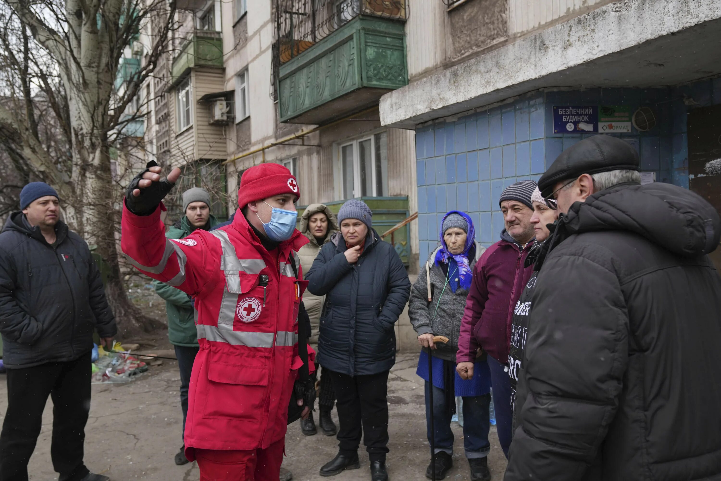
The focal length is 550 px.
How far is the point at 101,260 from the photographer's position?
8469 millimetres

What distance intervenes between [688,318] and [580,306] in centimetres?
30

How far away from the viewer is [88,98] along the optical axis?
29.7 feet

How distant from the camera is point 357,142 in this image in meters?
10.1

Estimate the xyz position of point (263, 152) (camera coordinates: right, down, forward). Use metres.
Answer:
(-2.46, -2.23, 14.09)

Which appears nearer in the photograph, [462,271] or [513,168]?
[462,271]

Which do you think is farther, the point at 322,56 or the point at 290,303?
the point at 322,56

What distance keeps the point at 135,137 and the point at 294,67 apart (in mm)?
3135

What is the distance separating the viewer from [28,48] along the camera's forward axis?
10.3m

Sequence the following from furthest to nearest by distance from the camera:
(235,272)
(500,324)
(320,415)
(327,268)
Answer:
(320,415) → (327,268) → (500,324) → (235,272)

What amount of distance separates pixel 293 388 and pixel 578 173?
5.74ft

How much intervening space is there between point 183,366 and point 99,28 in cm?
743

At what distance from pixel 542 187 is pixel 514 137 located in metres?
3.51

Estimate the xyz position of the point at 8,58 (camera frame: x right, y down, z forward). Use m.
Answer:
(-6.15, -3.17, 9.67)

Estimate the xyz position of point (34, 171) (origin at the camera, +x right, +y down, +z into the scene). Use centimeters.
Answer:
(-647, -136, 1099)

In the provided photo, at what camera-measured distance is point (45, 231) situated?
12.7 ft

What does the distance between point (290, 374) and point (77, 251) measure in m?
2.22

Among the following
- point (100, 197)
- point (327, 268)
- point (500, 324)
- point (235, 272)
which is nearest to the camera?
point (235, 272)

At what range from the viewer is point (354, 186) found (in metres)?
10.5

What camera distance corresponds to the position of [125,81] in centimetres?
1031

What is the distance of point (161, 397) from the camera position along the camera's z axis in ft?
19.7

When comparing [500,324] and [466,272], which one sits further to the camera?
[466,272]

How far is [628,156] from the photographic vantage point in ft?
5.64
